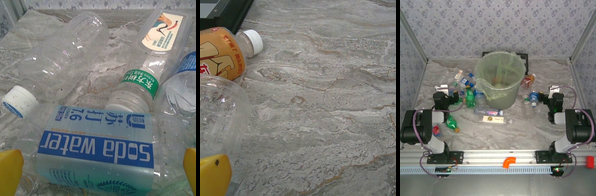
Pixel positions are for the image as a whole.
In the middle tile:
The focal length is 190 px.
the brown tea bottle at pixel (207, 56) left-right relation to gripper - Left.
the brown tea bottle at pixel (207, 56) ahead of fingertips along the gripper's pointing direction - 3.9 inches.
